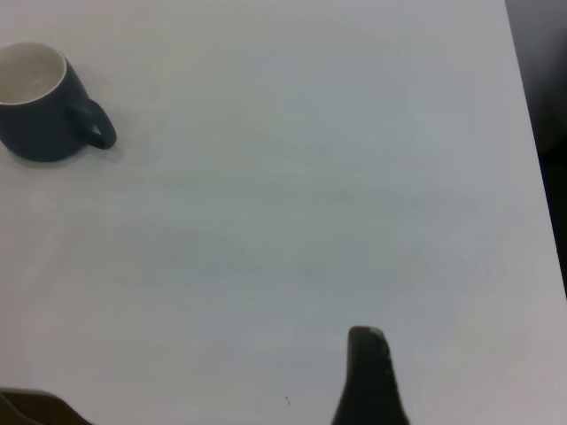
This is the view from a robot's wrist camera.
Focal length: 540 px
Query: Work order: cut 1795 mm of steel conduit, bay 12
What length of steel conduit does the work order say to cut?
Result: The work order says to cut 1795 mm of steel conduit.
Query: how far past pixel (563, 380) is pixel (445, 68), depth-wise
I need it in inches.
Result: 6.7
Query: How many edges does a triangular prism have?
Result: A triangular prism has nine edges.
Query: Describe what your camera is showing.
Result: A pale, mostly empty tabletop is seen from above, with a dark mug near the upper left corner and dark shapes at the bottom edge.
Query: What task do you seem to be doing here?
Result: I may be about to reach for the mug, but no task is clearly under way.
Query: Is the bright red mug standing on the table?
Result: The mug is dark grey, not red.
